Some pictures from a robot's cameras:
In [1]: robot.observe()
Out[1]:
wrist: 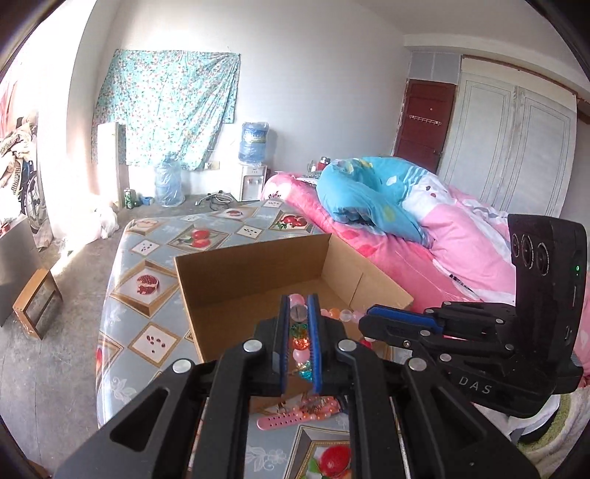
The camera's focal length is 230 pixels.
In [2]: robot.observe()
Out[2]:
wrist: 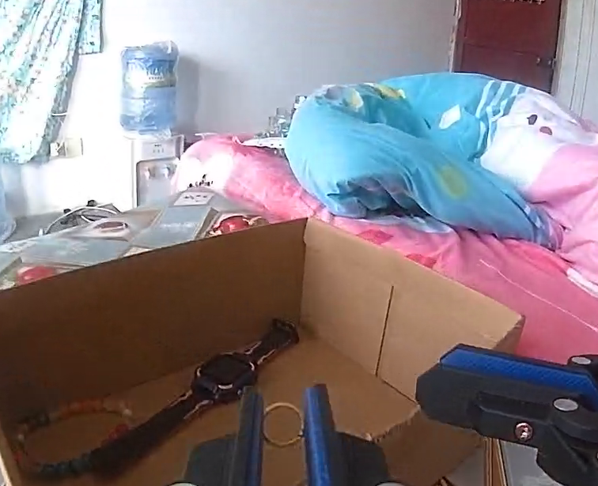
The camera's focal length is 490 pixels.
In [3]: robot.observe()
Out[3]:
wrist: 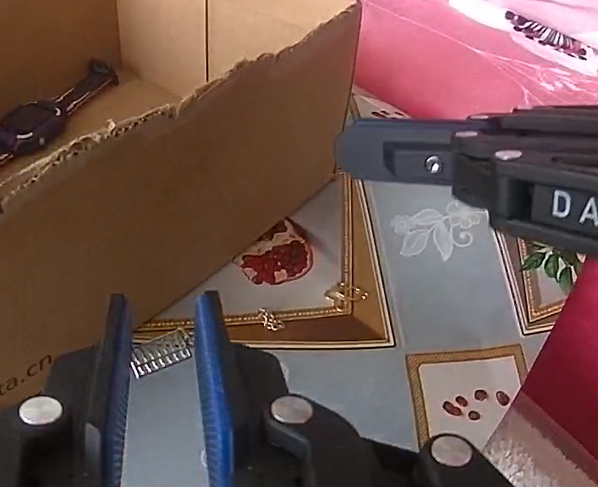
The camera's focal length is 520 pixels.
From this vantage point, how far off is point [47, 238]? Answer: 0.15 meters
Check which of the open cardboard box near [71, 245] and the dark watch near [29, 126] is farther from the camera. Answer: the dark watch
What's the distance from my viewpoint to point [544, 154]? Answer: 0.12 meters
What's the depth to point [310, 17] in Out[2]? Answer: 2.36 meters
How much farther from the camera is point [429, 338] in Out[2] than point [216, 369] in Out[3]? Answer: 0.25 meters
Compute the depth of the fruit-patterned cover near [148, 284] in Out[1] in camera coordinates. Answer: 0.38 meters
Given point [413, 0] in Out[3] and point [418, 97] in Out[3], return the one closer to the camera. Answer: point [418, 97] in Out[3]
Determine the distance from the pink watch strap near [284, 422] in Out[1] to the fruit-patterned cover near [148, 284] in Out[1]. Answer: 0.35 meters
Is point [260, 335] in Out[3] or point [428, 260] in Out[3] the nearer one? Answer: point [260, 335] in Out[3]
